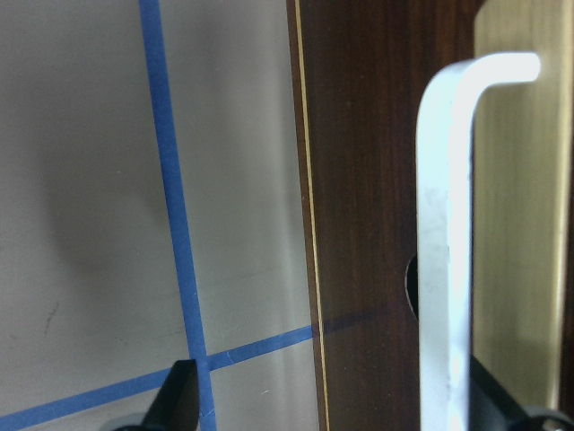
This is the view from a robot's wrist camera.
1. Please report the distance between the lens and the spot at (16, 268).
20.1 centimetres
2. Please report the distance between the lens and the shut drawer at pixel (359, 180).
20.6 centimetres
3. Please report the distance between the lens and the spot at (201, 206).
23.6 centimetres
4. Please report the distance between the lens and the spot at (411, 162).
17.0 centimetres
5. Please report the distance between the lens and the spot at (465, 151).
10.2 centimetres
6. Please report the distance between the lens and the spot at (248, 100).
24.0 centimetres
